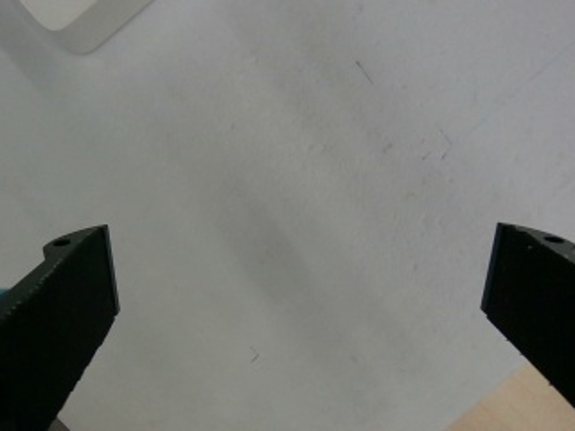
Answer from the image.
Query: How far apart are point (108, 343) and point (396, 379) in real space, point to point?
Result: 151mm
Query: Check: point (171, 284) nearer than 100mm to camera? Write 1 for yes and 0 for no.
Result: 0
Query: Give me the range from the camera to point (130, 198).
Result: 188mm
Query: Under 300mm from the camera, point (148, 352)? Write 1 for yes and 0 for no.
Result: 1
